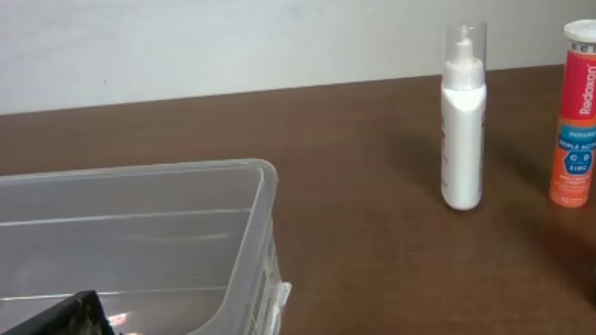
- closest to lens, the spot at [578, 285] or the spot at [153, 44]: the spot at [578, 285]
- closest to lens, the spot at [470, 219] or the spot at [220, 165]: the spot at [220, 165]
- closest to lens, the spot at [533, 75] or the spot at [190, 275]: the spot at [190, 275]
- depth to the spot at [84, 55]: 0.635 m
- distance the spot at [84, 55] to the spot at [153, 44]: 0.093 m
